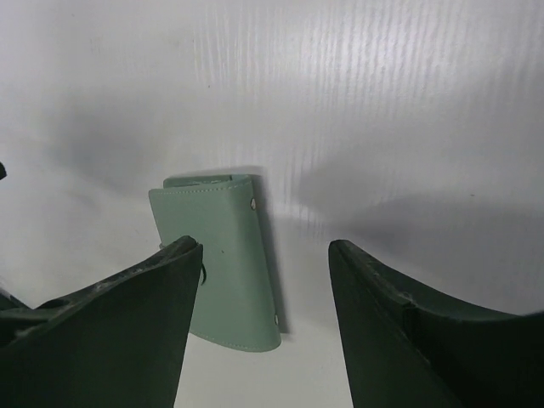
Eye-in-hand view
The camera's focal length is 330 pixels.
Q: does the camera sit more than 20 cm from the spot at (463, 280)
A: no
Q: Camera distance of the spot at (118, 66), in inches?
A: About 8.9 in from the camera.
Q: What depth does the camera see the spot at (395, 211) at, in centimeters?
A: 15.4 cm or so.
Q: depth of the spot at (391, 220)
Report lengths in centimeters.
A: Somewhere near 15.6 cm.
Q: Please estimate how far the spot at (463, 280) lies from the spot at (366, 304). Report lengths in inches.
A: Estimated: 3.1 in.
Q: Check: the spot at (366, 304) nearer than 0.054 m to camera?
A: no
